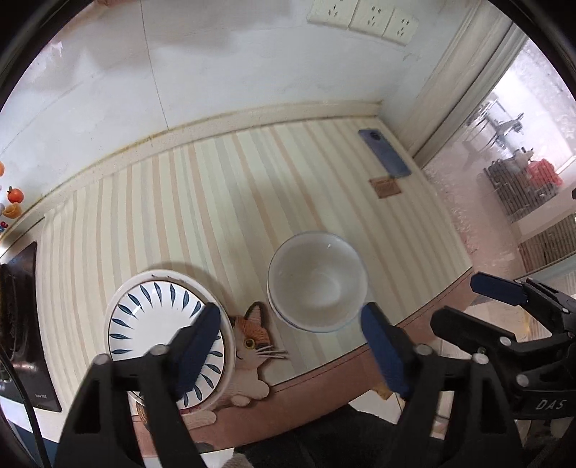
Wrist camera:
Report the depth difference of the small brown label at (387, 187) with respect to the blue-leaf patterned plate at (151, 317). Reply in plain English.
My estimate is 6.7 inches.

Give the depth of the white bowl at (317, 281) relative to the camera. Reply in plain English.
12.6 inches from the camera.

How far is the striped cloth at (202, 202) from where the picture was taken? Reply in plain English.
The striped cloth at (202, 202) sits about 14.2 inches away.

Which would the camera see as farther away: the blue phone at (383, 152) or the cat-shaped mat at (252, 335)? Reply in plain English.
The blue phone.

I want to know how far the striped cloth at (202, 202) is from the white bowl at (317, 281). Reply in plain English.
Roughly 9.3 inches.

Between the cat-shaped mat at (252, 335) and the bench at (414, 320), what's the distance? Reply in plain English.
About 11.1 inches.

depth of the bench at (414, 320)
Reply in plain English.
Around 13.4 inches.

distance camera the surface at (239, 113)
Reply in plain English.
Roughly 15.9 inches from the viewpoint.

